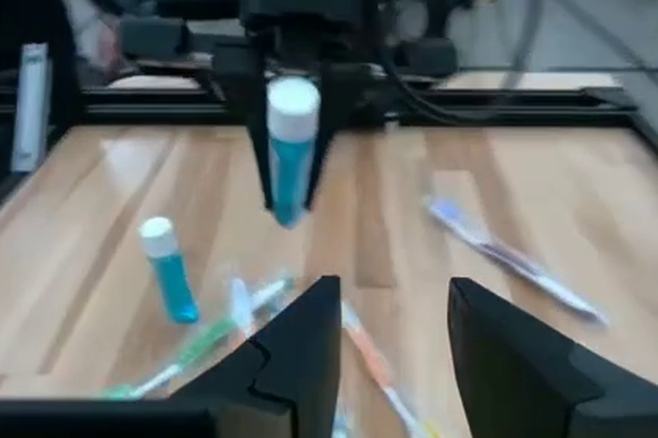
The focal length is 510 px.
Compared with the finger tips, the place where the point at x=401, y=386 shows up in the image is lower.
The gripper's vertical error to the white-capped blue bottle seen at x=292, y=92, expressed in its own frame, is 2.4 cm up.
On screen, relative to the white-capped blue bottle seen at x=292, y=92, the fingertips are lower.
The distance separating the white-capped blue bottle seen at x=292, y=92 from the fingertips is 14.6 cm.
